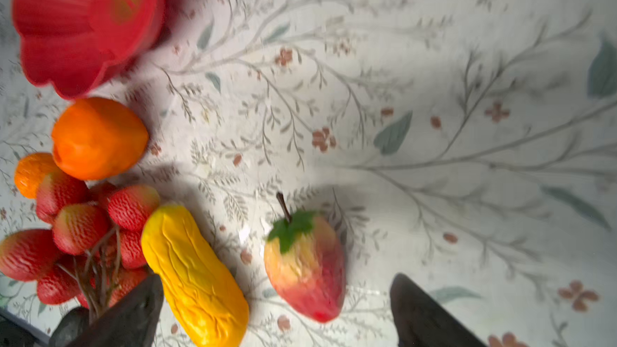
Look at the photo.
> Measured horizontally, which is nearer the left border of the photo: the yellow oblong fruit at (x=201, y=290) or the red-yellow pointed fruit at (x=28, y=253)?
the red-yellow pointed fruit
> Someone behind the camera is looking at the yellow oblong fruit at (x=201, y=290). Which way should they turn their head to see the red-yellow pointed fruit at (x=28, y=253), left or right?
left
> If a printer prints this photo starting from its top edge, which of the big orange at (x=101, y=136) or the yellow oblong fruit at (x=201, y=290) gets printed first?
the big orange
